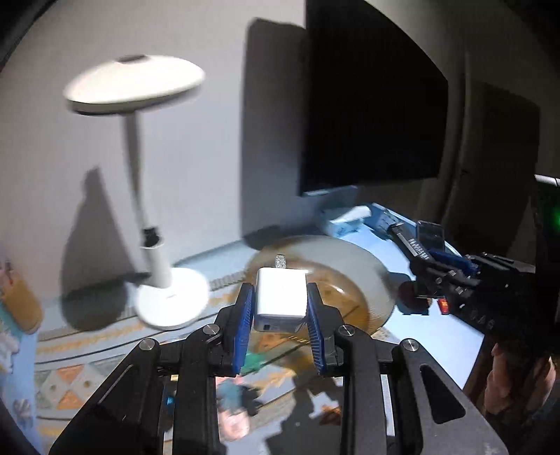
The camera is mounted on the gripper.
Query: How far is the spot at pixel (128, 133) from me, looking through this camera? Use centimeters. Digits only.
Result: 23.1
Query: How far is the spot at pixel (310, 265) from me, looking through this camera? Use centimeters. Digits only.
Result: 47.5
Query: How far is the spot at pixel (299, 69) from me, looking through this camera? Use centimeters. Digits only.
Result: 38.2
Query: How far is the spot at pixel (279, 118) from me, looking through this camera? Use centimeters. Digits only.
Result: 42.5
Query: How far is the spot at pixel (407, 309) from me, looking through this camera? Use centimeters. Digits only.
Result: 37.3
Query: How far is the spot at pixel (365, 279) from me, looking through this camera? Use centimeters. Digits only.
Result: 41.6
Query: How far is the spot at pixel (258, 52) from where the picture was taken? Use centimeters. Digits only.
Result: 32.1
